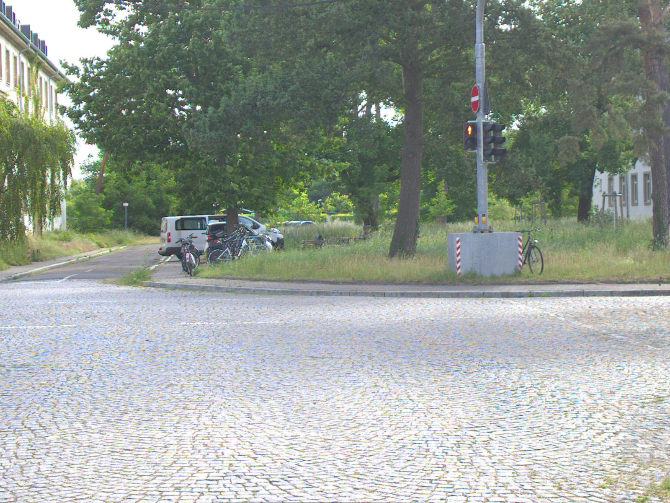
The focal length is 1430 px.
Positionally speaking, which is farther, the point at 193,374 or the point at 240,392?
the point at 193,374

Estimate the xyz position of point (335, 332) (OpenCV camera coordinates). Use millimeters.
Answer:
(7, 1057, 18927)

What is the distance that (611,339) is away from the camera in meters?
17.6

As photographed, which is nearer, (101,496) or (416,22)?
(101,496)

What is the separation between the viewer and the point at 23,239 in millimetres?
60530

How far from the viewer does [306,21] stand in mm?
36055

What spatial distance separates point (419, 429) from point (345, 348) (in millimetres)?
6325

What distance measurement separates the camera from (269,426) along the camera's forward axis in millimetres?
10450

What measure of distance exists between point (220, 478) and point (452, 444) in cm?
202

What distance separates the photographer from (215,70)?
51.5m

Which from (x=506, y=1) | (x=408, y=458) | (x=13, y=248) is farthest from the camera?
(x=13, y=248)

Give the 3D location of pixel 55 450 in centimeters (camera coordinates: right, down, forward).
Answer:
(-184, 130, 943)

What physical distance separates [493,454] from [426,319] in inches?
453

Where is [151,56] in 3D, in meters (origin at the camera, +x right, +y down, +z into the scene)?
(-6.19, -6.53, 48.28)

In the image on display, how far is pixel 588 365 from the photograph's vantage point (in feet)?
47.7

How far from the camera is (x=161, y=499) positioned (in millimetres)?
7697

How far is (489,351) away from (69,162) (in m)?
45.5

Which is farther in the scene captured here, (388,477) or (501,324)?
(501,324)

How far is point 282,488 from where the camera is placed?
26.2ft

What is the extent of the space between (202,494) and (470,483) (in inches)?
60.6

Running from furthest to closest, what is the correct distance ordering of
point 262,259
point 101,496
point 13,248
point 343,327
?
point 13,248 → point 262,259 → point 343,327 → point 101,496

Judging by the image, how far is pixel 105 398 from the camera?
12.0m

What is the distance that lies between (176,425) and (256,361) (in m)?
4.84
